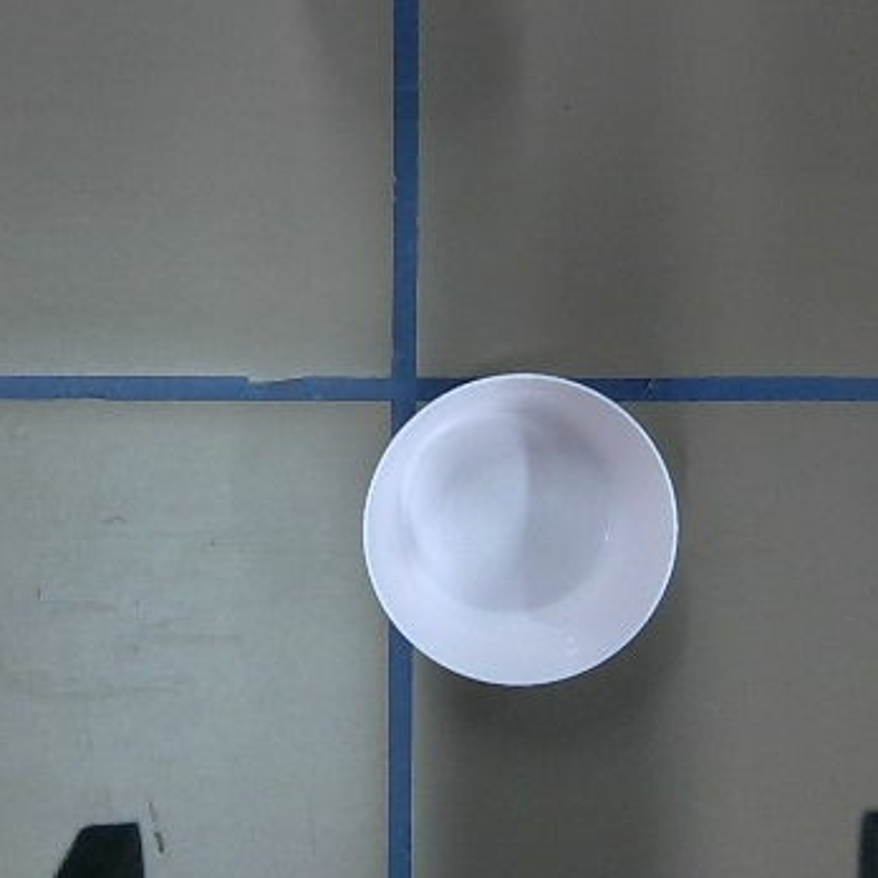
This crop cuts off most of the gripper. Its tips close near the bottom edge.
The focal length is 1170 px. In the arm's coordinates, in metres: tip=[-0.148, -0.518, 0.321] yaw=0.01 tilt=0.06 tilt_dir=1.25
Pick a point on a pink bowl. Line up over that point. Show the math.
Pink bowl: at (523, 531)
Going straight down, the gripper lands at: (426, 516)
Offset right in the image ≈ 0.040 m
Offset up in the image ≈ -0.008 m
Image right, in the arm's axes = (cos(yaw), sin(yaw)) = (cos(0.01), sin(0.01)) = (1.000, 0.010)
Image up, in the arm's axes = (-sin(yaw), cos(yaw)) = (-0.010, 1.000)
Move = offset right × image right + offset up × image up = 0.040 × (1.000, 0.010) + (-0.008) × (-0.010, 1.000) = (0.040, -0.008) m
New position = tip + move = (-0.148, -0.518) + (0.040, -0.008) = (-0.108, -0.526) m
Length of the move = √(0.040² + (-0.008)²) = 0.041 m
Lined up before moving (within 0.02 m)? 0.041 ≥ 0.02, so no
